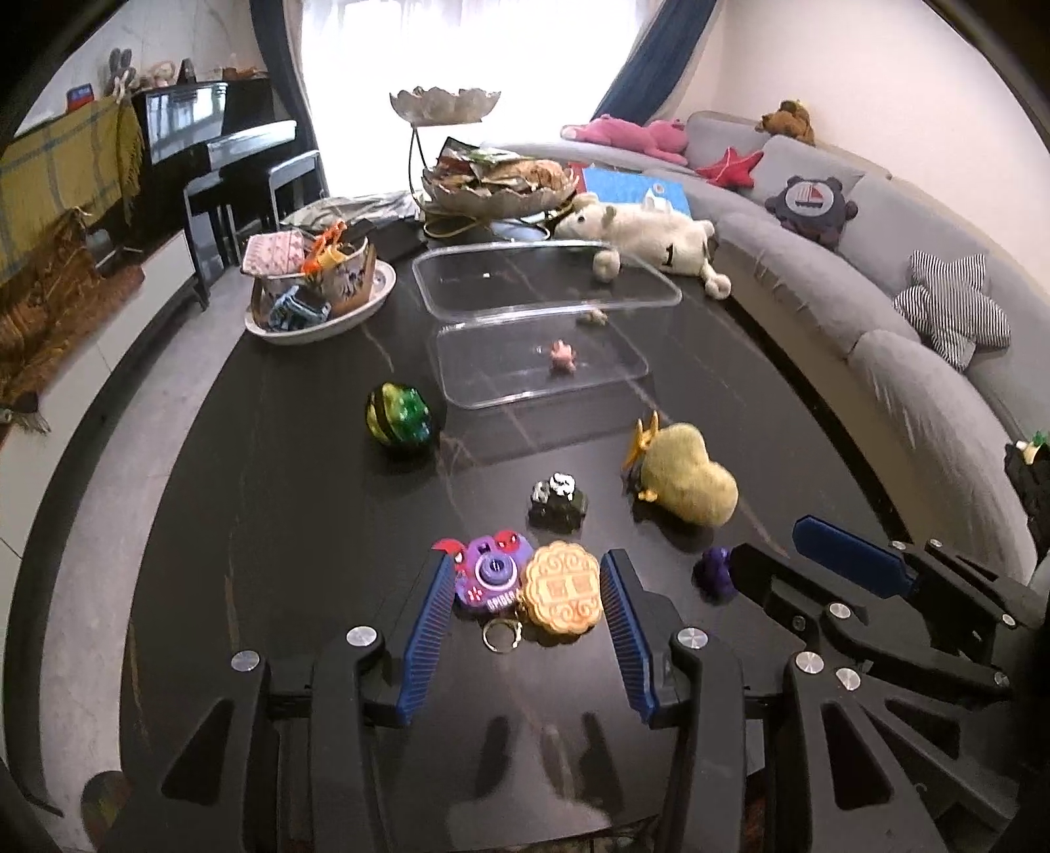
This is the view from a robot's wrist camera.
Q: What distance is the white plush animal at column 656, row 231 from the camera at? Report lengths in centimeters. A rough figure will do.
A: 55 cm.
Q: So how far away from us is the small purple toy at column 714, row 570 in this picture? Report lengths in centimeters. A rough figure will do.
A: 24 cm.
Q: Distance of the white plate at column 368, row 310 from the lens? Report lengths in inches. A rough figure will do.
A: 17 in.
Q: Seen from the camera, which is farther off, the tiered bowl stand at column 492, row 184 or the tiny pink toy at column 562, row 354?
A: The tiered bowl stand.
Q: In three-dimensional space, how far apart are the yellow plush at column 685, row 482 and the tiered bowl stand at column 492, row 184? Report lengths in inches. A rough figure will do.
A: 21 in.
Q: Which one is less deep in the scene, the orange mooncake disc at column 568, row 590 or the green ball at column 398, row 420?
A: The orange mooncake disc.
